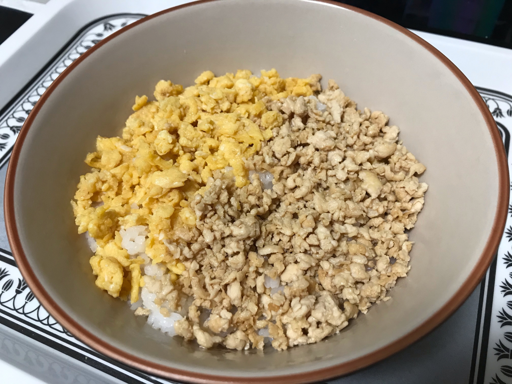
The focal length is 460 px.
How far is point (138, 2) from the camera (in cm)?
20.9
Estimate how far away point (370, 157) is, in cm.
15.6
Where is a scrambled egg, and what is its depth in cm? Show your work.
Position in the image: (171, 165)
Edge pixels: (89, 261), (272, 69)
Span in pixels = sqrt((272 - 89)^2 + (261 - 69)^2) = 265 px
Physical span ≈ 9.0 cm
Depth = focal length * physical span / span in pixels = 460 * 9.0 / 265 = 15.6 cm
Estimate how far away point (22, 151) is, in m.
0.14
